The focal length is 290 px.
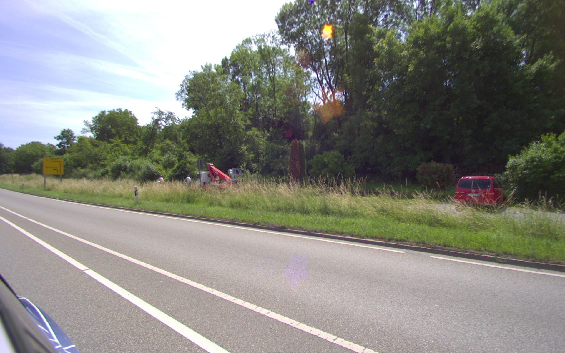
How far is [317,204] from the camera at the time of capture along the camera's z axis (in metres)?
10.3

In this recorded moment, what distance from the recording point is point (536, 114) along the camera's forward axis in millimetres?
22641

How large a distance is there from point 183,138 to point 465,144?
167 ft

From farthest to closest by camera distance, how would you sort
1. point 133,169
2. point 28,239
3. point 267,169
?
point 133,169 → point 267,169 → point 28,239

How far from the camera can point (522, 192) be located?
16015 millimetres

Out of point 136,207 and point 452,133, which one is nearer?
point 136,207

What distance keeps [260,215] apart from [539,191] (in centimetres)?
1602

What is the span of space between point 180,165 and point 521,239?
37378 millimetres

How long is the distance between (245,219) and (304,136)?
44959 mm

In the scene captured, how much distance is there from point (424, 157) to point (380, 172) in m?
5.78

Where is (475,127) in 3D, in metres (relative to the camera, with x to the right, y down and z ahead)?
(16.24, -3.88, 24.20)

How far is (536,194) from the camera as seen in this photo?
15871mm

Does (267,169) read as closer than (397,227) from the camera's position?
No

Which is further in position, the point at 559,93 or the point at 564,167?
the point at 559,93

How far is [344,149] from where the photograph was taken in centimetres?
3504

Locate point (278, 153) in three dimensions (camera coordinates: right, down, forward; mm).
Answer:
(25, -2775, 38921)

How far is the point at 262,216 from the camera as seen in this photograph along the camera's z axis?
9.89 meters

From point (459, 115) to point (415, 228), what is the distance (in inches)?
876

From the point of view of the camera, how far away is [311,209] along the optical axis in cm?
1018

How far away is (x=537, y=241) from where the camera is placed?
17.9 ft

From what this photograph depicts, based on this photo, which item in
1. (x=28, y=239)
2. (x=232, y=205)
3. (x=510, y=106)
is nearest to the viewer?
(x=28, y=239)

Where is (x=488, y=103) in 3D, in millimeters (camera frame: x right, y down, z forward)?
(16973, -5654, 23690)

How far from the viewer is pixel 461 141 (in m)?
24.2
